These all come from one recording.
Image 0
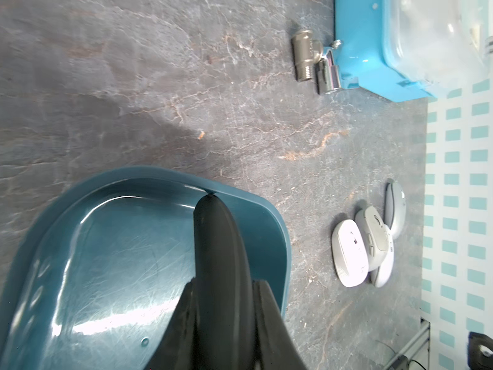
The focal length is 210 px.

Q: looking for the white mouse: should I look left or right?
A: right
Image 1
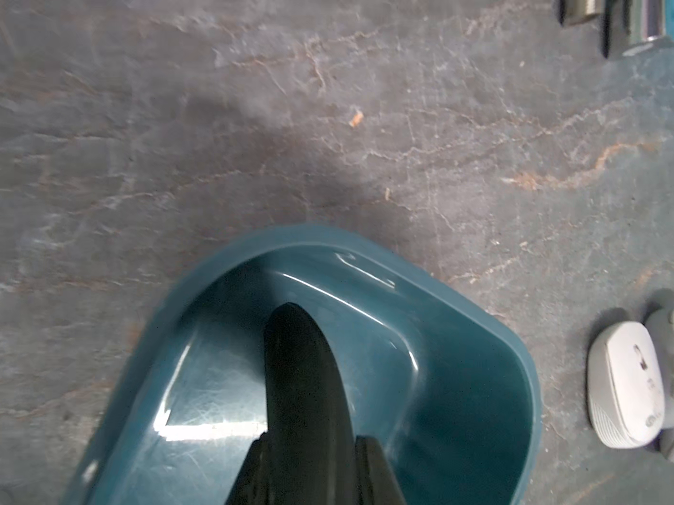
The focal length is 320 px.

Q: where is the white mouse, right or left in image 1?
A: right
